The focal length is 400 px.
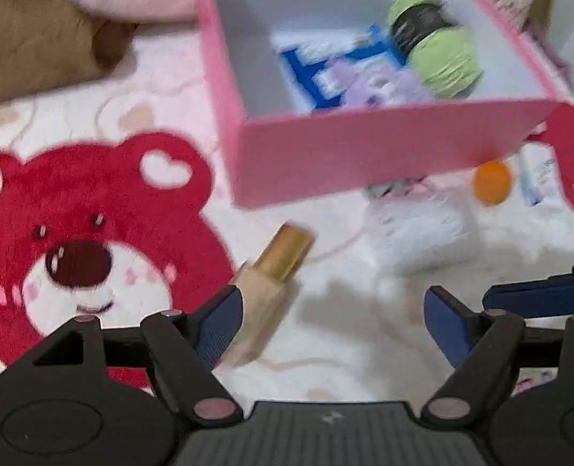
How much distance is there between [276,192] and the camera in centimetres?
29.5

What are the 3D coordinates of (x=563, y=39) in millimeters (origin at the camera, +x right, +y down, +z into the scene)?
(722, -502, 775)

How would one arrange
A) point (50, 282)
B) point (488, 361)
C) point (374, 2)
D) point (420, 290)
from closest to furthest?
point (488, 361), point (50, 282), point (420, 290), point (374, 2)

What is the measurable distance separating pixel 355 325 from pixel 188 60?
0.29 meters

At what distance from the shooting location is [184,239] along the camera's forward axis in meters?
0.29

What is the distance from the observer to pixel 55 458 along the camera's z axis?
0.158ft

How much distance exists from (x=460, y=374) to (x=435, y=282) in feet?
0.83

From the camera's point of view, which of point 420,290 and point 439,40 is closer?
point 420,290

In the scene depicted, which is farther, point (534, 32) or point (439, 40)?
point (534, 32)

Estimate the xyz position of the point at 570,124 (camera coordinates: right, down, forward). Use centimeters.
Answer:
(36.9, -13.7, 41.3)

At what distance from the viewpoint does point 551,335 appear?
0.263 ft

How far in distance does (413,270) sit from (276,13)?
285 millimetres

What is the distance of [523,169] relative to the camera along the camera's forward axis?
0.37m

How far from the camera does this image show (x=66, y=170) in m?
0.29

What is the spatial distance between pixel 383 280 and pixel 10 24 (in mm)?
394

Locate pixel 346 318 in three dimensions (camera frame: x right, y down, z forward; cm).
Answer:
(4.2, 6.2, 28.4)

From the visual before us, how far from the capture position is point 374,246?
307mm

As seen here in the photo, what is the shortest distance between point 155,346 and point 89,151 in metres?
0.28

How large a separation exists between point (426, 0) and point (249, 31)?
192 millimetres

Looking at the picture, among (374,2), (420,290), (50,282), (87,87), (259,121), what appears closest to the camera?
(259,121)

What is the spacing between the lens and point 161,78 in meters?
0.35

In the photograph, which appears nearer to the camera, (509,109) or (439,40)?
(509,109)

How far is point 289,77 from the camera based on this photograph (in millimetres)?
369
